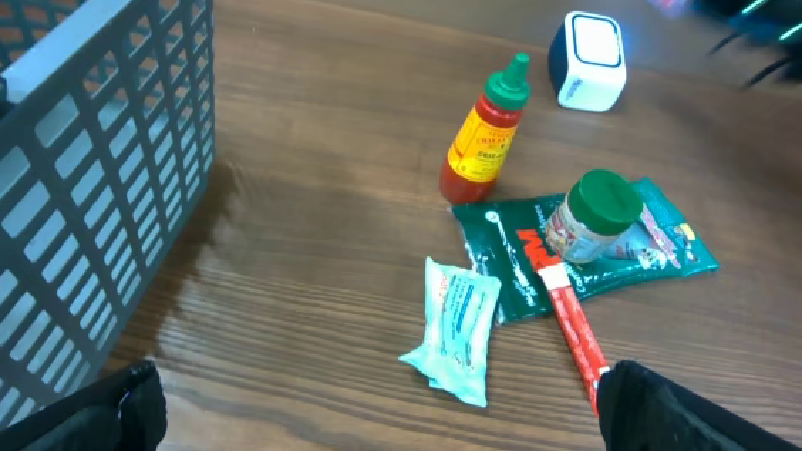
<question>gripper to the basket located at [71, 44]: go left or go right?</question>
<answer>left</answer>
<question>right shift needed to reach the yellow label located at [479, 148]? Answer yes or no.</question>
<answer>yes</answer>
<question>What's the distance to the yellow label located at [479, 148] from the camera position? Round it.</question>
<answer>approx. 46 cm</answer>
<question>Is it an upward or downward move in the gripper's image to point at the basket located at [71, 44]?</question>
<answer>up</answer>
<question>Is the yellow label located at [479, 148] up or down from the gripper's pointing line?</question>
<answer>down</answer>
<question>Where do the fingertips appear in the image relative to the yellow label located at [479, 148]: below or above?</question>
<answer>below</answer>
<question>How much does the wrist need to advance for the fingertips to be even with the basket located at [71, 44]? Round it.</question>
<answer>approx. 13 cm</answer>
